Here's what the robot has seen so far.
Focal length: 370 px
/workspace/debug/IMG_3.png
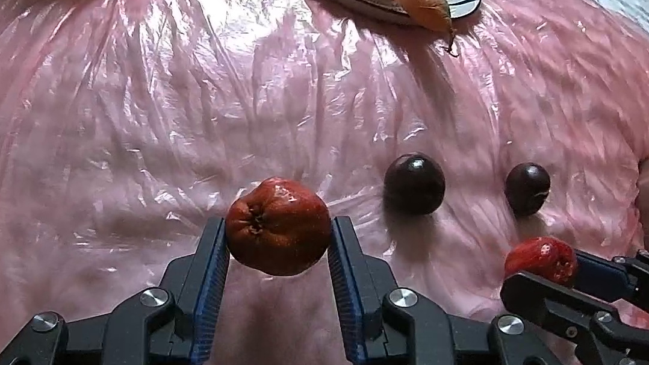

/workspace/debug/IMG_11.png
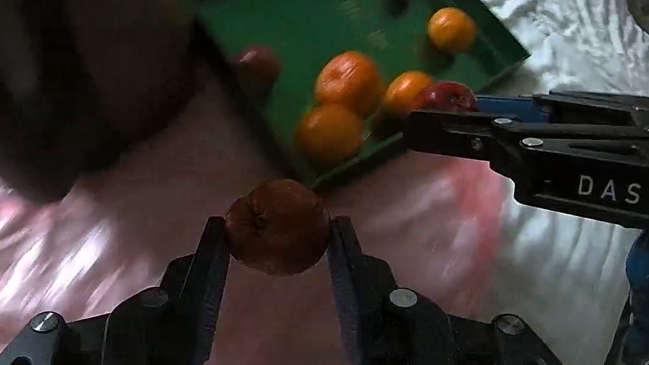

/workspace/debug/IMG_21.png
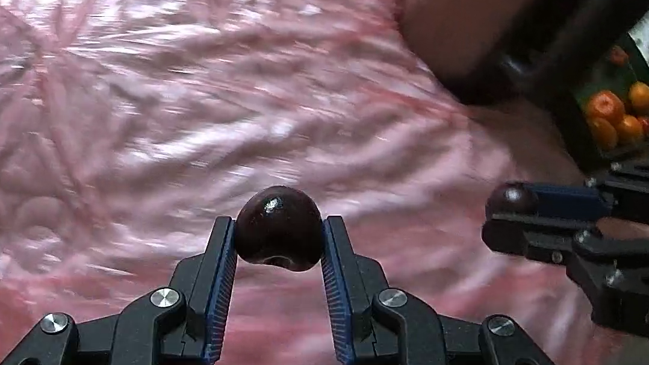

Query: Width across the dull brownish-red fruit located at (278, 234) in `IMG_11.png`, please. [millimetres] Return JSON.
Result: {"result_mm": 31}
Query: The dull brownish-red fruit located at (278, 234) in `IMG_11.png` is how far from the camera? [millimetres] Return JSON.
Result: {"result_mm": 100}
